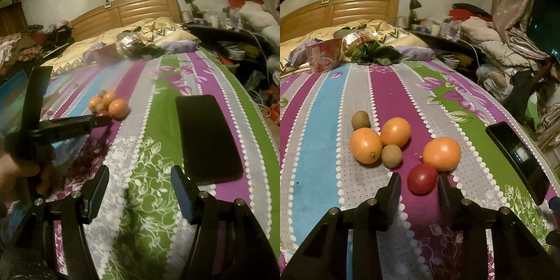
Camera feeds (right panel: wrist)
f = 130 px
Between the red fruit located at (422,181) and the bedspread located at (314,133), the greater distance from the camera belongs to the bedspread.
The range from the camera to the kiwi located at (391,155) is 124 millimetres.
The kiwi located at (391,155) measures 21 millimetres across.
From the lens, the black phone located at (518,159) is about 166 millimetres away.
